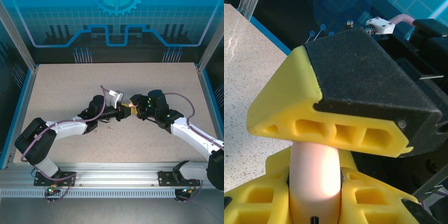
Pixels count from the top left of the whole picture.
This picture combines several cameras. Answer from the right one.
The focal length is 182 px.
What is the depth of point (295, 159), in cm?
6.9
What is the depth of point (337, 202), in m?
0.066
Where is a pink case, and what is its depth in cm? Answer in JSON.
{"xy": [314, 163], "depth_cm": 6.6}
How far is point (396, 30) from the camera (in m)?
0.507
